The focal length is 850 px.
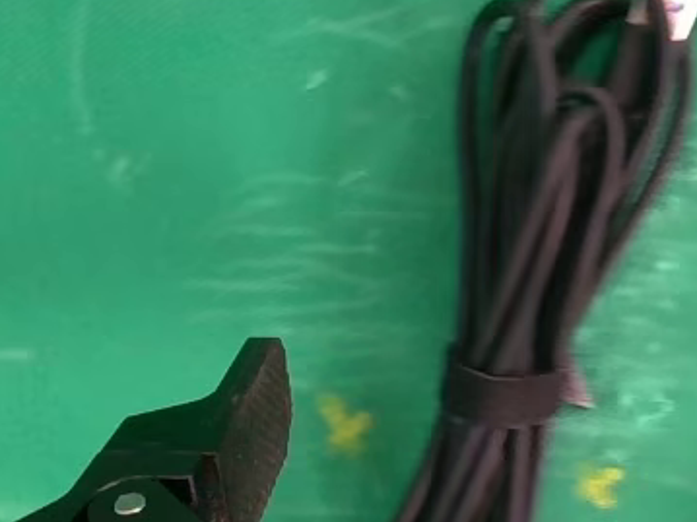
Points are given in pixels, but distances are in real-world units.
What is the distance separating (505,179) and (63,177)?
105mm

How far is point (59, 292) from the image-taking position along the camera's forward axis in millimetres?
220

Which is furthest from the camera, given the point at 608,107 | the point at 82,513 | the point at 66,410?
the point at 66,410

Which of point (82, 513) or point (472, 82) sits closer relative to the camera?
point (82, 513)

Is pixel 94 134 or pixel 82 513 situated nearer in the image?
pixel 82 513

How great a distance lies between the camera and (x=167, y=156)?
0.689 ft

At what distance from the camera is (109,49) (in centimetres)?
20.9

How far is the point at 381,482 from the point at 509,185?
3.33 inches

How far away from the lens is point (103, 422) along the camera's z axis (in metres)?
0.224

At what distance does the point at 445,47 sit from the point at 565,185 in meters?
0.046

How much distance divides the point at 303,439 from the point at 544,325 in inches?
2.76

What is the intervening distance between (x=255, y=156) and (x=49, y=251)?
55mm

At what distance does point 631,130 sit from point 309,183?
0.075 meters

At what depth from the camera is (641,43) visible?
0.176 m

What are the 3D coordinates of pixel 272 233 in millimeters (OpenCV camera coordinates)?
(-17, -6, 208)

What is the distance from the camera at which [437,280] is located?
20.3cm

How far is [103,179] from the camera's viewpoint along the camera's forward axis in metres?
0.214

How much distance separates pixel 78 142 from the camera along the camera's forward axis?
0.700 feet

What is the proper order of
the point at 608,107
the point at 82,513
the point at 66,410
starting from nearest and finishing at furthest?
the point at 82,513, the point at 608,107, the point at 66,410

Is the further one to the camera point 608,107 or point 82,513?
point 608,107

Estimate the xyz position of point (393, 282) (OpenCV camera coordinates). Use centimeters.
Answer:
(1.1, 0.5, 20.5)

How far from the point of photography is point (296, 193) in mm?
206

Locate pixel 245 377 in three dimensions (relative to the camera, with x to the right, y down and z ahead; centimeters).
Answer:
(-1.6, 1.9, 14.5)
